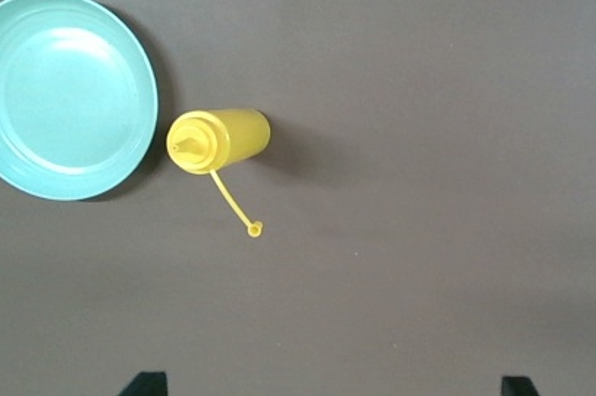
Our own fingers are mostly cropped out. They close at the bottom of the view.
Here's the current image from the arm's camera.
What is the projected distance from the fingertips to the yellow squeeze bottle seen at <207, 141> along the approach direction? Use mm.
Answer: 259 mm
Could you work out how far sideways the hand needs to shift to line up with the yellow squeeze bottle seen at <207, 141>? Use mm.
Answer: left 109 mm
